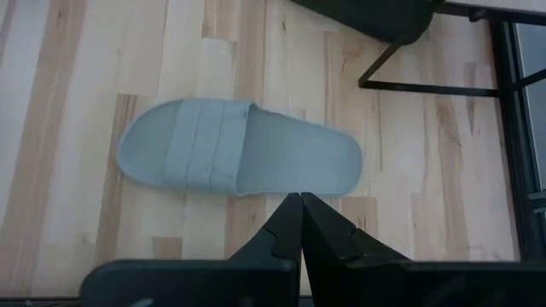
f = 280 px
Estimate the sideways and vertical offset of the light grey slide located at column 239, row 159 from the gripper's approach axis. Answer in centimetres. To center the light grey slide located at column 239, row 159 on the tool axis, the gripper moves 4.2 cm left and 3.6 cm down.
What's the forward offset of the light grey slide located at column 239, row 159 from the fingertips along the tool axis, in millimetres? Around 137 mm to go.
